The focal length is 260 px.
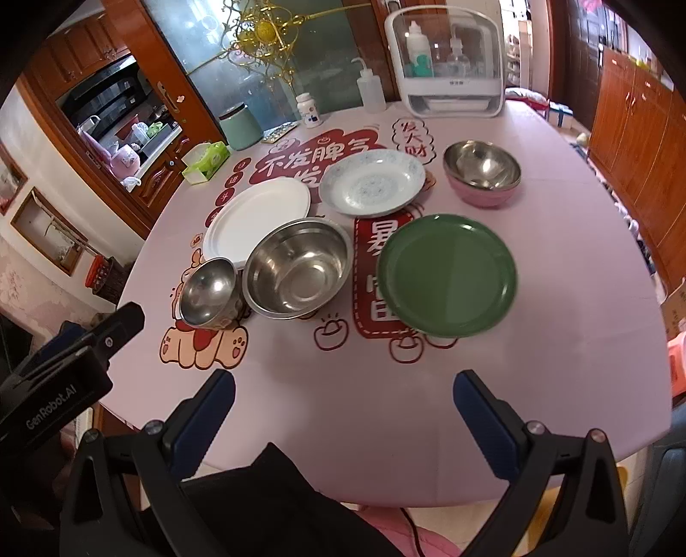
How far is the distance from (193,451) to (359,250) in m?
0.331

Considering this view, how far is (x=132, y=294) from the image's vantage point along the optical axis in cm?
50.3

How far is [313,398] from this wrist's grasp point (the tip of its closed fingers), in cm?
18.2

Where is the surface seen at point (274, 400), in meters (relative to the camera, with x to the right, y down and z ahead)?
(-0.087, 0.130, 0.297)

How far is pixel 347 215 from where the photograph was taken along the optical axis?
0.391 metres

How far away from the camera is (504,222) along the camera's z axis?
326 mm

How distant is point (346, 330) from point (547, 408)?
0.261 meters

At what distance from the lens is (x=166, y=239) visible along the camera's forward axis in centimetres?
55.8

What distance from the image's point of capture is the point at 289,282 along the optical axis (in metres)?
0.372

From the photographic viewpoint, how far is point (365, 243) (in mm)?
371

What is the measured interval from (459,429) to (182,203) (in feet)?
2.721

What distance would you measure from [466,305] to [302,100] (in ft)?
2.106

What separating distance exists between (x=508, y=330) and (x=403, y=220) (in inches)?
8.55

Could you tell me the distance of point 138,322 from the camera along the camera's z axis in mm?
118

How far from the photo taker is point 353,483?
0.229m

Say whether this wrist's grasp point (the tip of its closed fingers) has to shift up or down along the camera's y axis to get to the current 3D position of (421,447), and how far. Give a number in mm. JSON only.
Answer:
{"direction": "down", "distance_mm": 122}

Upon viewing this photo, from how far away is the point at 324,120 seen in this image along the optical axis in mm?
629

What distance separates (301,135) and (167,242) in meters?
0.451

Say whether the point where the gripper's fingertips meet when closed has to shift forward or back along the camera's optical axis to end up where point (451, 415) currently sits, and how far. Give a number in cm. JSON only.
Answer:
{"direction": "forward", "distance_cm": 10.9}

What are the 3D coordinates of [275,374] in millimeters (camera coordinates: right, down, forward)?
(-87, 100, 313)

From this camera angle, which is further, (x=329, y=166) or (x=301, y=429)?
(x=329, y=166)

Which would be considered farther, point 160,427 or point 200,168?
point 200,168

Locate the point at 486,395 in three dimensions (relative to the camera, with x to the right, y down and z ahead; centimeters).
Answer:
(5.5, 3.9, 8.6)

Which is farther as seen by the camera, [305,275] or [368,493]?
[305,275]

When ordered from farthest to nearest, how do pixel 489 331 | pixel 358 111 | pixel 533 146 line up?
pixel 358 111
pixel 533 146
pixel 489 331

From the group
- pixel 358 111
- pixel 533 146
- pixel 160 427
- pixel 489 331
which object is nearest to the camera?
pixel 160 427

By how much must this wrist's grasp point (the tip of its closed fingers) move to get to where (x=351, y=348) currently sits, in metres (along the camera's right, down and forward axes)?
(0.007, 0.027, 0.175)
